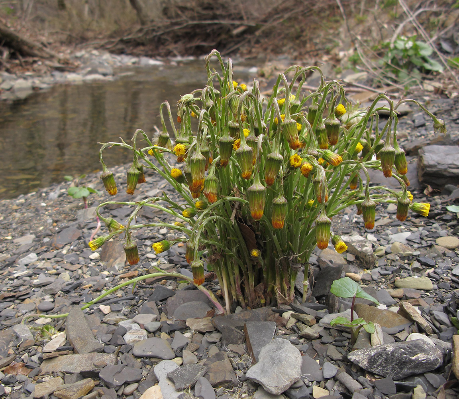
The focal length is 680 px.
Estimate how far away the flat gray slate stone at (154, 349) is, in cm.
40.9
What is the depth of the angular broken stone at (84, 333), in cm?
42.5
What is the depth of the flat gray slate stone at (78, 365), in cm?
40.0
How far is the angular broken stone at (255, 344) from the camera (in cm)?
40.1
